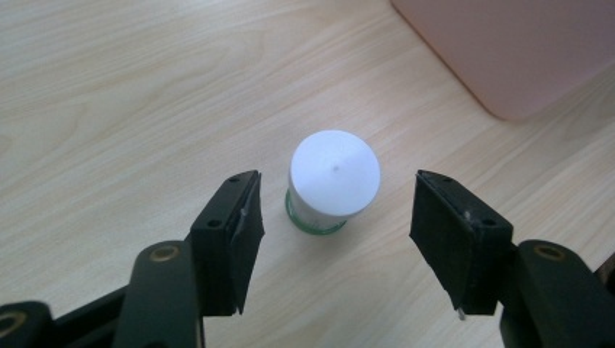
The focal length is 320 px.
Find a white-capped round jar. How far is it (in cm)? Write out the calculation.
Position in the image: (334, 177)
Endpoints: (289, 177), (379, 188)
Size in the image = sqrt((379 - 289)**2 + (188 - 177)**2) = 91 px
Physical size ~ 3.9 cm
Depth = focal length * physical size / size in the image = 320 * 3.9 / 91 = 13.7 cm
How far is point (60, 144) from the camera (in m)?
0.179
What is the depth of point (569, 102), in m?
0.236
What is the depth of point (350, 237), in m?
0.182
